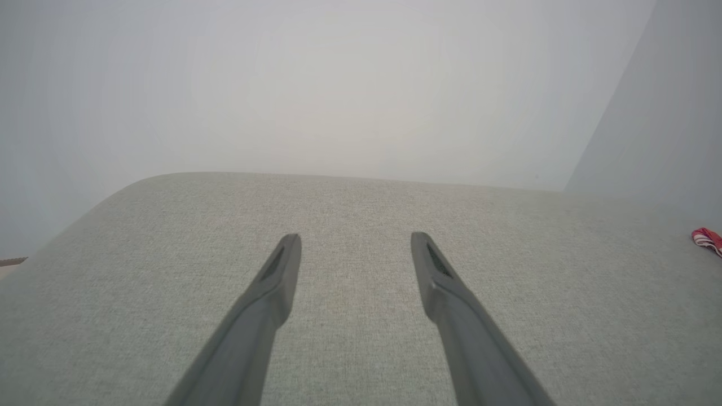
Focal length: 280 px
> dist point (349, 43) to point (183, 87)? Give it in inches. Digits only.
13.9
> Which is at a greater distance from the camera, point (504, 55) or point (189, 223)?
point (504, 55)
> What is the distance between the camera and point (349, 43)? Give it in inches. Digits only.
21.9
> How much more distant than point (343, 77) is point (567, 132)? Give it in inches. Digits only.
3.7
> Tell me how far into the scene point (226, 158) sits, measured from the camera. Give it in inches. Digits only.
25.4
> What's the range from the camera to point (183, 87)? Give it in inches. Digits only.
22.4
